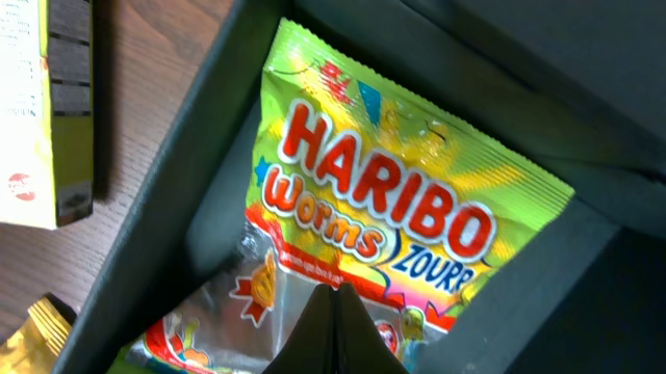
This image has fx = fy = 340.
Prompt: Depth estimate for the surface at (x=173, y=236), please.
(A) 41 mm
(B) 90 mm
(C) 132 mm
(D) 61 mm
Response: C

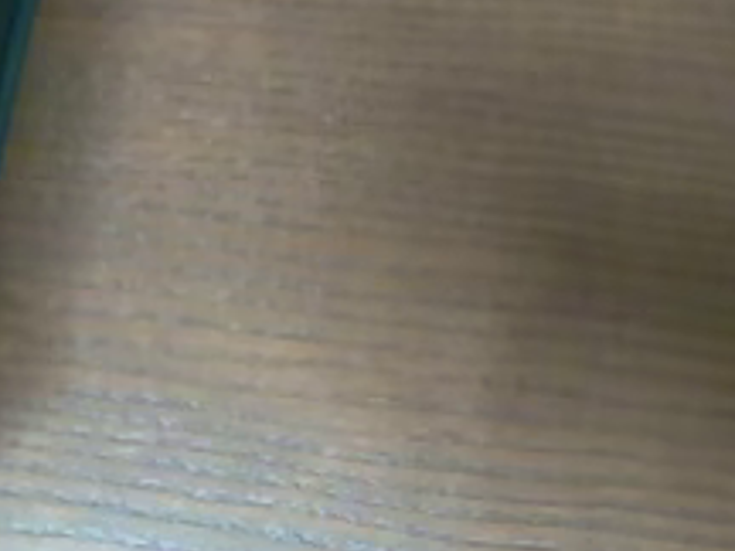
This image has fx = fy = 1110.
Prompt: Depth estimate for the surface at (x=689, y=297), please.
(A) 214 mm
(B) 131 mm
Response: A

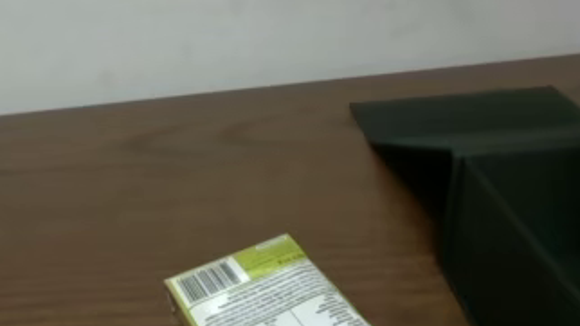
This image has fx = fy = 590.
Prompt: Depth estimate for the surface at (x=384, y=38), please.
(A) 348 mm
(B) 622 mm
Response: B

